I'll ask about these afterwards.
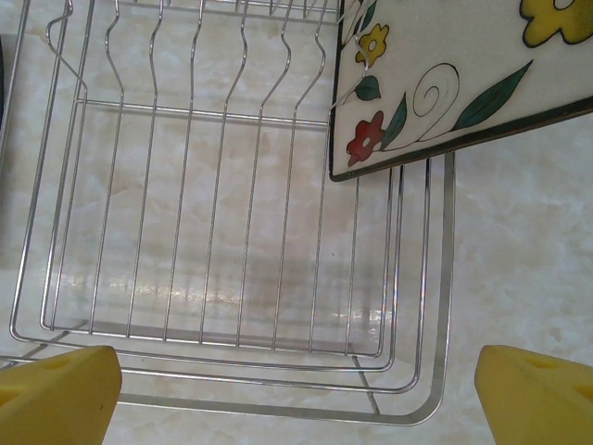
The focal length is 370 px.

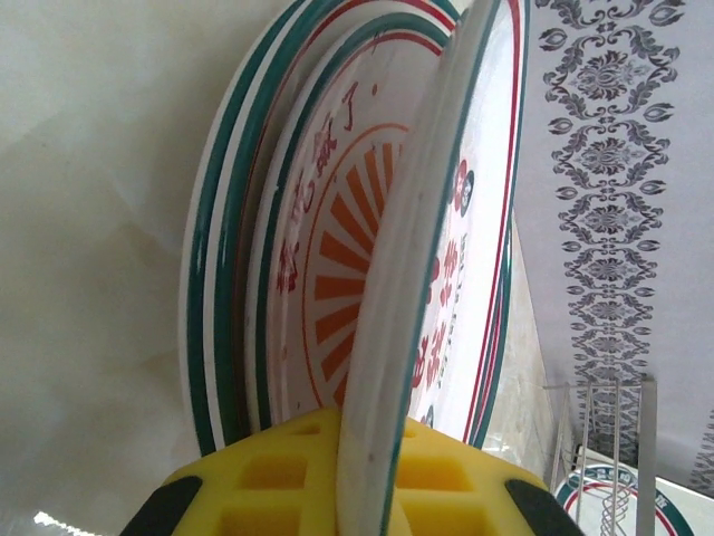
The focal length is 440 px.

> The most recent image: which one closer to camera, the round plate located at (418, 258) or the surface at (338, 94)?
Going with the round plate located at (418, 258).
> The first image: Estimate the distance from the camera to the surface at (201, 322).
It's 31.9 cm away.
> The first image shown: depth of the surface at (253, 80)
It's 34.6 cm away.
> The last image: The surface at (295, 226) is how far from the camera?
Roughly 9.7 cm.
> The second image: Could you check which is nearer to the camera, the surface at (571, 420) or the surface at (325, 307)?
The surface at (325, 307), it seems.
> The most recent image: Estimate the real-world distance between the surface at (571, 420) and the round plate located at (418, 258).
Best guess: 65.4 cm.
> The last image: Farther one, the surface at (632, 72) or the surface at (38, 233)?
The farther one is the surface at (632, 72).
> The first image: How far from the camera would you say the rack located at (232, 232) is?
Estimated at 33.0 cm.
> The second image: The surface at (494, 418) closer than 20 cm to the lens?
no
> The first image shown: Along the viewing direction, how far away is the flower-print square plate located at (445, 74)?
Roughly 21.8 cm from the viewpoint.
